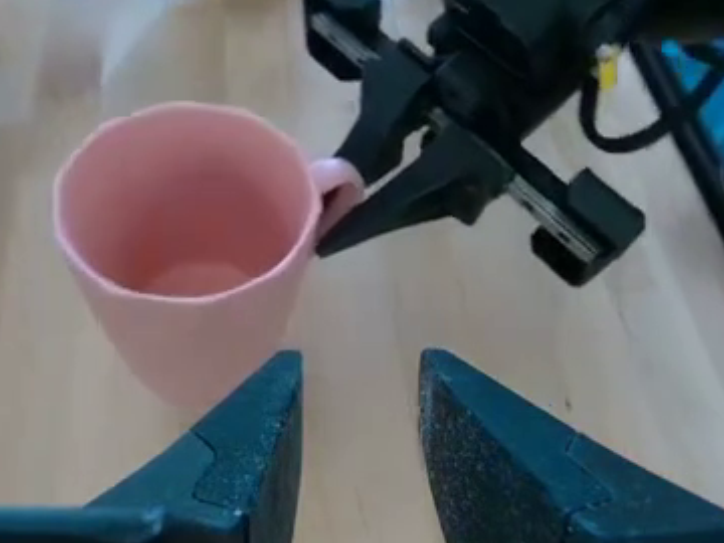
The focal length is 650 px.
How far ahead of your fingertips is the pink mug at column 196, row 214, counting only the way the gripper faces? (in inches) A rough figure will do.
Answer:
7
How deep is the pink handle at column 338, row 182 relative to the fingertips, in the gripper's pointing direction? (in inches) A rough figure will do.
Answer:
6
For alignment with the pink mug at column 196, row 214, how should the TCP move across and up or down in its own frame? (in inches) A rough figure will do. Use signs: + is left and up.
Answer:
[+2, -1]
